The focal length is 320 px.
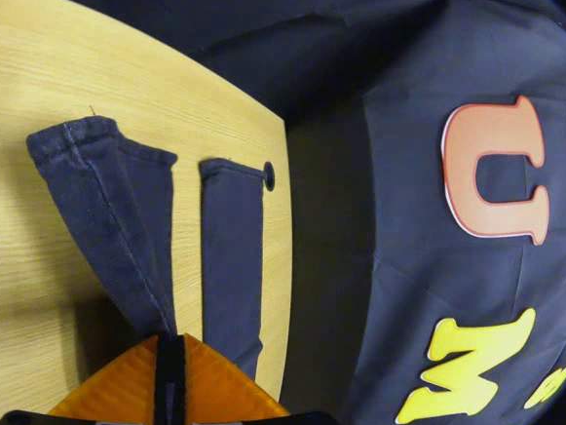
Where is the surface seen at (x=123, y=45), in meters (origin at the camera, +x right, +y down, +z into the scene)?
(-0.138, -0.187, 0.231)

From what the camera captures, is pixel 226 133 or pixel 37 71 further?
pixel 226 133

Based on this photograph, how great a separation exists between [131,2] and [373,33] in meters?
0.523

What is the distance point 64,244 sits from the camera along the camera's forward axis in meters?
0.178

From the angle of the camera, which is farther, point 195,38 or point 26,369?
point 195,38

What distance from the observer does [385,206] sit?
604mm

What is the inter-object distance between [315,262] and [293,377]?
0.353 meters

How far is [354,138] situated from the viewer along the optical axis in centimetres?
61.4

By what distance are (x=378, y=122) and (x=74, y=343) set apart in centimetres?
62.7

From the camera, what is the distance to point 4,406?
0.354 feet

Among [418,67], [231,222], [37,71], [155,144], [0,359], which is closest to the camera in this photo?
[0,359]

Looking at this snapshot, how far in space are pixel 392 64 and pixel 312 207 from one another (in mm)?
392

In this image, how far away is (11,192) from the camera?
13.8 cm

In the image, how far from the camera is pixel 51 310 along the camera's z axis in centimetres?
16.3

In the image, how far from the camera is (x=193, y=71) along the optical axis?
351 millimetres

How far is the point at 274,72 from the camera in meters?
0.647

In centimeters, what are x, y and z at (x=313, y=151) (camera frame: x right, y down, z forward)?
(7.0, -14.6, 66.5)

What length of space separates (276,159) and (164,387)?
22.89 inches

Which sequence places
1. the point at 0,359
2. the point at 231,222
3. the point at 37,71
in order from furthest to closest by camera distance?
the point at 231,222 → the point at 37,71 → the point at 0,359

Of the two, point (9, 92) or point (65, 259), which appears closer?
point (9, 92)

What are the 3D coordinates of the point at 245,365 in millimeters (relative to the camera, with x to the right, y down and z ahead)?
(-47, 297, 480)

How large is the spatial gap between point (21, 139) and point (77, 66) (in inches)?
3.55

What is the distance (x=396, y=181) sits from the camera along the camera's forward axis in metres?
0.594
